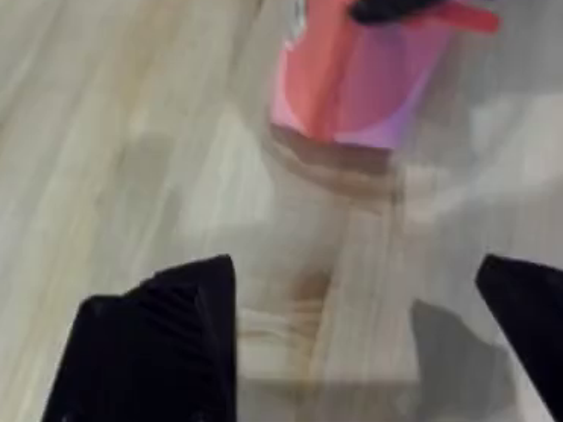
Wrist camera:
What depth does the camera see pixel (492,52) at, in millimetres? 368
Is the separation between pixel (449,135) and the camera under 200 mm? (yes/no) no
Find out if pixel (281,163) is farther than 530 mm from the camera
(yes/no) no
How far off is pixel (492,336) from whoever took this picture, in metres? 0.304
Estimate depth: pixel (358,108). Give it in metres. 0.297
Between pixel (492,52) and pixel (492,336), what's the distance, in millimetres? 180
